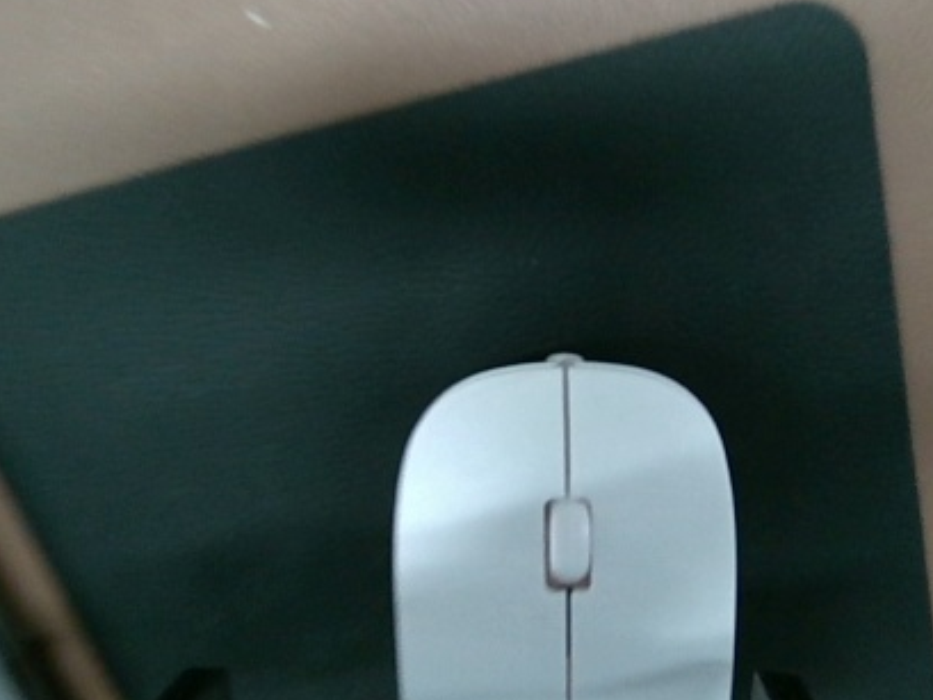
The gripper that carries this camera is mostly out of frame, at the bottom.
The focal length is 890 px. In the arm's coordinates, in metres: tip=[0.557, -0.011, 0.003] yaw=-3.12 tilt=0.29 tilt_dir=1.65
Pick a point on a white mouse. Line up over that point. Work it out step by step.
White mouse: pixel (564, 612)
Where the gripper would land: (494, 692)
Gap right in the picture ≈ 0.014 m
Gap up in the picture ≈ 0.024 m
Picture right, in the arm's axes = (cos(yaw), sin(yaw)) = (cos(-3.12), sin(-3.12)) = (-1.000, -0.022)
Picture up, in the arm's axes = (-sin(yaw), cos(yaw)) = (0.022, -1.000)
Move = gap right × picture right + gap up × picture up = 0.014 × (-1.000, -0.022) + 0.024 × (0.022, -1.000) = (-0.013, -0.024) m
New position = tip + move = (0.557, -0.011) + (-0.013, -0.024) = (0.544, -0.035) m
Length of the move = √((-0.013)² + (-0.024)²) = 0.027 m
Lined up before moving (within 0.02 m)? 0.027 ≥ 0.02, so no
